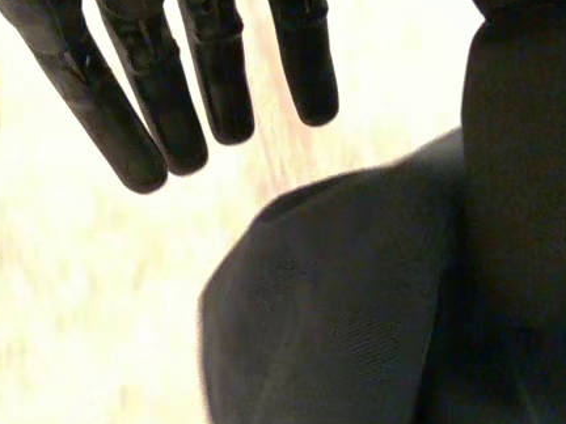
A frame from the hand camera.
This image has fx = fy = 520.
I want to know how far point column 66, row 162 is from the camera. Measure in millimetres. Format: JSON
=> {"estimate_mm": 487}
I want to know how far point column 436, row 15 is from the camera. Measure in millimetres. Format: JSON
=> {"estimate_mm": 589}
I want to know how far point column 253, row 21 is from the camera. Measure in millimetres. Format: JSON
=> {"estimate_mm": 540}
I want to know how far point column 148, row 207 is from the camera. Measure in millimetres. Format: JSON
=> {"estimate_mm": 494}
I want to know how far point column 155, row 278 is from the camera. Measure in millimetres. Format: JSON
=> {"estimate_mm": 490}
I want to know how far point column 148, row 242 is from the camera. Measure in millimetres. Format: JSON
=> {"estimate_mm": 490}
